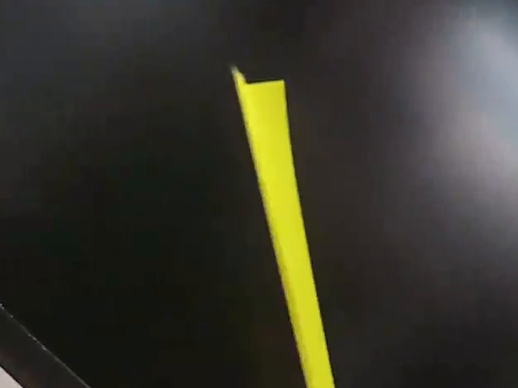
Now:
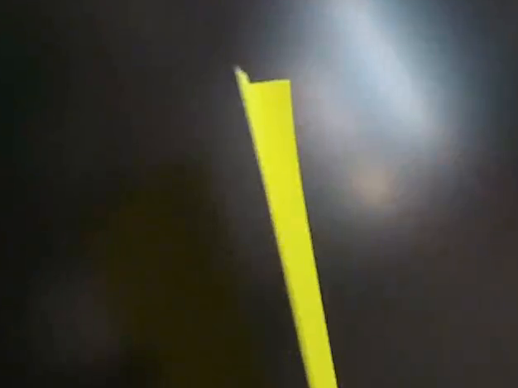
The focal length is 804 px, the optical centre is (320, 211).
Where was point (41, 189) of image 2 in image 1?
[218, 290]
